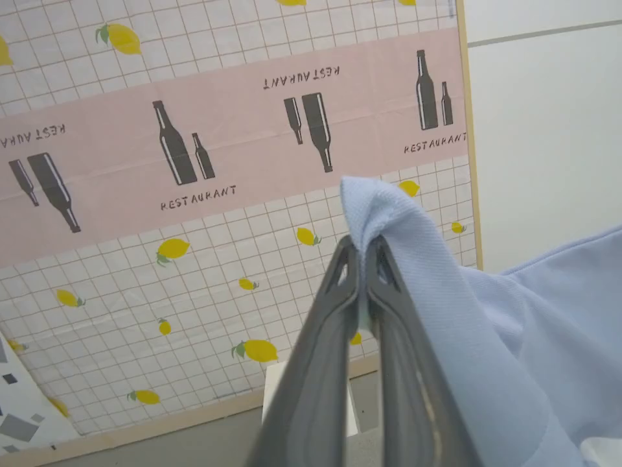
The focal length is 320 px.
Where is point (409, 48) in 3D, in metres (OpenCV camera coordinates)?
(0.224, -0.427, 0.686)

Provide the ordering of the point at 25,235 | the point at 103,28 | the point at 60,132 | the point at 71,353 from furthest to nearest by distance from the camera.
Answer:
1. the point at 71,353
2. the point at 25,235
3. the point at 60,132
4. the point at 103,28

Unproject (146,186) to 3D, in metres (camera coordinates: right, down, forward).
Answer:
(-0.362, -0.105, 0.738)

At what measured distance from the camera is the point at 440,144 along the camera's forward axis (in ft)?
2.508

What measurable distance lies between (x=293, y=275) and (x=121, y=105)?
21.04 inches

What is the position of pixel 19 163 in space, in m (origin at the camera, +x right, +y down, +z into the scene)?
(-0.603, -0.146, 0.697)

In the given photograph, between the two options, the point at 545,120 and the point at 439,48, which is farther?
the point at 545,120

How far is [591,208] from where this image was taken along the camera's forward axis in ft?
3.501

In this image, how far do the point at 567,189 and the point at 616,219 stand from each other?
27.9 cm

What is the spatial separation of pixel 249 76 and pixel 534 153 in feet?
3.098

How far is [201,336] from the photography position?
88.8 centimetres

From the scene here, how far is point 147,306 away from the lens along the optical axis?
0.842 metres

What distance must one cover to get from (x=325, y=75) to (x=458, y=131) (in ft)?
1.188

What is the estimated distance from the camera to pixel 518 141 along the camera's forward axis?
0.959m

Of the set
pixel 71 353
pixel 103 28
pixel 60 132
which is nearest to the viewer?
pixel 103 28

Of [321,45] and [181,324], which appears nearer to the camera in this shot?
[321,45]

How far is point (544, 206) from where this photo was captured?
1046 millimetres

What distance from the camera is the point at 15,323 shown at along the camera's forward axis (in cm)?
82.5

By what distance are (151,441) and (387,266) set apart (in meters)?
1.203

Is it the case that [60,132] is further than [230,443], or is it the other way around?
[230,443]

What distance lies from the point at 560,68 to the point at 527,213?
0.489 metres

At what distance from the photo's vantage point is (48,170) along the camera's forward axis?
708 mm

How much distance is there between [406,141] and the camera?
2.476ft
